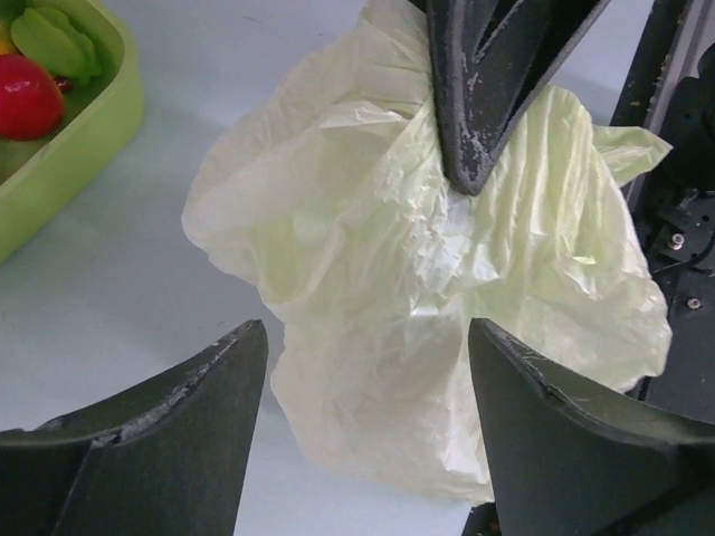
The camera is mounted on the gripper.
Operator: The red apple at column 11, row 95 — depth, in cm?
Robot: About 42.1 centimeters.
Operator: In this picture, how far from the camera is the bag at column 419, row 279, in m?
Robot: It's 0.138 meters away.
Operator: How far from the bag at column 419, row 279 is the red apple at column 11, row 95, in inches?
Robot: Estimated: 17.8 inches.
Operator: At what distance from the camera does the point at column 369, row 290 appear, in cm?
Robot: I'd say 14.5 centimeters.
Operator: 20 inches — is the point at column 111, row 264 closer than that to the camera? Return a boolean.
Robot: true
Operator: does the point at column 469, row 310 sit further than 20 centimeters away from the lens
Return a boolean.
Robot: false
